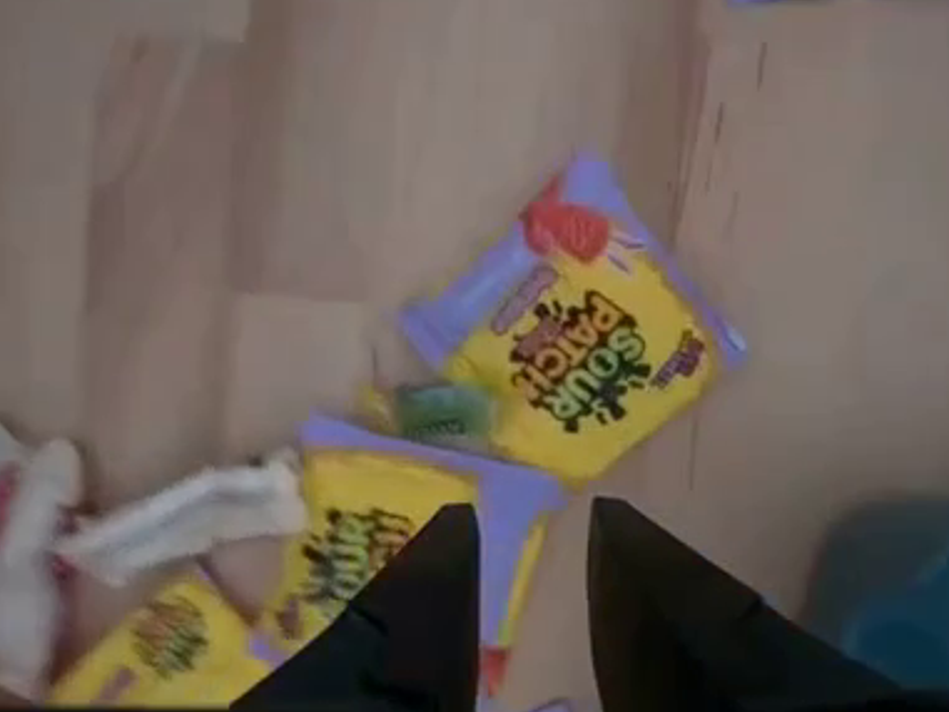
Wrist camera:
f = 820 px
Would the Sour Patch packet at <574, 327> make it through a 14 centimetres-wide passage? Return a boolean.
true

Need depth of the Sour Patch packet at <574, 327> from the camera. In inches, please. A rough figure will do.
I'd estimate 9 inches.

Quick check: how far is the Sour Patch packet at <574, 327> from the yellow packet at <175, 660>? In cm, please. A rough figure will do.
They're about 16 centimetres apart.

